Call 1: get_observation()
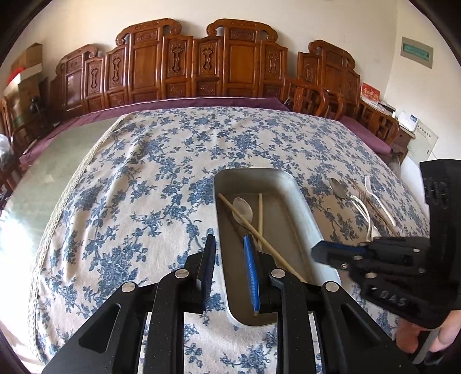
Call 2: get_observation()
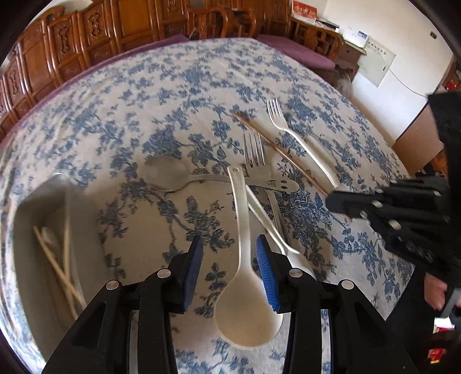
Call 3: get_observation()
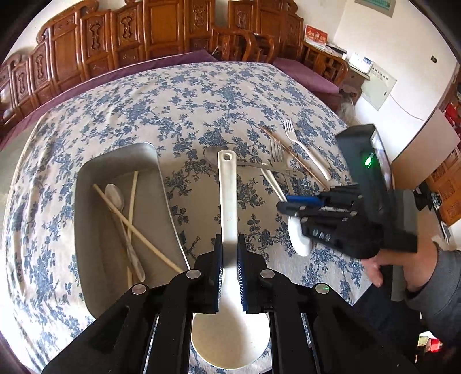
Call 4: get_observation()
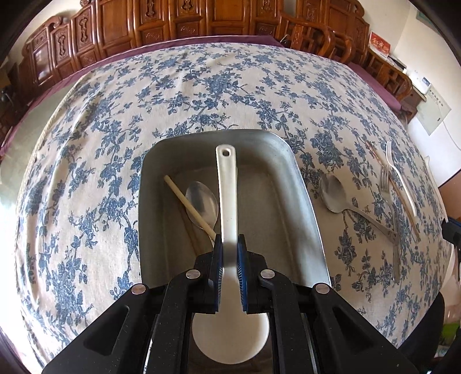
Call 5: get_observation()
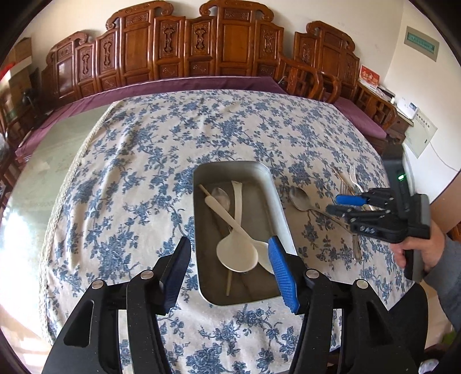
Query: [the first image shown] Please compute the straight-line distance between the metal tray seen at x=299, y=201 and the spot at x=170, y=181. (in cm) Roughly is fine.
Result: About 22 cm
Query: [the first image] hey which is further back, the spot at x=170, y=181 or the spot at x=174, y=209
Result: The spot at x=170, y=181
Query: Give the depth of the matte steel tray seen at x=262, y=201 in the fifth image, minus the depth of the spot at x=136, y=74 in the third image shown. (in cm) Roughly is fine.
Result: -13 cm
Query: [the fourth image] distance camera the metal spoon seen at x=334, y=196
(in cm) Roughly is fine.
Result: About 19 cm
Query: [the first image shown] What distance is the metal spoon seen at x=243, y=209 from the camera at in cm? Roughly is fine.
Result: About 26 cm
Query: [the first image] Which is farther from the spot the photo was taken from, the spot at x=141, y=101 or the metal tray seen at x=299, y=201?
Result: The spot at x=141, y=101
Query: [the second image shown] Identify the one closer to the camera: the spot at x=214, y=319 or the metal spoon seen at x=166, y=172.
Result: The spot at x=214, y=319
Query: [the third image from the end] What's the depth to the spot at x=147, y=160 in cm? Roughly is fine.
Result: About 23 cm
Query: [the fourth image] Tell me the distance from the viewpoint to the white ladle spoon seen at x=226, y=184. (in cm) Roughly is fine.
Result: About 12 cm
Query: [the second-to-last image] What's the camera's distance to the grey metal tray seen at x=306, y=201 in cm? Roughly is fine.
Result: About 12 cm
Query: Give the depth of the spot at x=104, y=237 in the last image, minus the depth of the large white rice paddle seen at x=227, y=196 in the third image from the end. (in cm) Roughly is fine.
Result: 12 cm
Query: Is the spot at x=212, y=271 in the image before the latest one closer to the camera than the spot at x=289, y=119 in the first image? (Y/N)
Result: Y
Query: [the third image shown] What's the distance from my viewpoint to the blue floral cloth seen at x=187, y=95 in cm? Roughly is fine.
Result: About 38 cm
